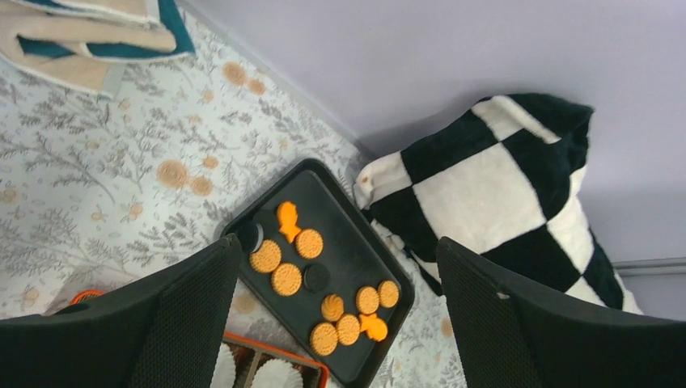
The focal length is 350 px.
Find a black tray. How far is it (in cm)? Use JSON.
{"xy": [356, 256], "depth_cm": 63.1}
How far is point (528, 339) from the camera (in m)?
0.08
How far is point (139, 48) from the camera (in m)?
0.46
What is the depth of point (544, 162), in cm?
50.1
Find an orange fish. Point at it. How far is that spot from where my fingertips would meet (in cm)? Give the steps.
Where the fingertips would meet: pixel (339, 241), depth ≈ 14.9 cm
Orange fish: pixel (286, 212), depth ≈ 54.8 cm
Forward = object depth − fingertip depth = 54.8 − 14.9 = 39.9 cm
Right of the fingertips ≈ -8.9 cm
Down from the fingertips ≈ 0.4 cm
Distance = √(forward² + right² + down²) = √(39.9² + (-8.9)² + 0.4²) = 40.9 cm
